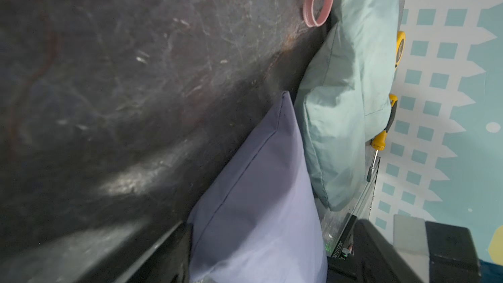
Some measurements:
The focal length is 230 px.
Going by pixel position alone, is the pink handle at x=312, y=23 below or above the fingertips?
above
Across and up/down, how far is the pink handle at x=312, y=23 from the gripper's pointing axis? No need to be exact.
0.03 m right, 0.07 m up
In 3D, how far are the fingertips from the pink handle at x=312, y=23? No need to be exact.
0.12 m
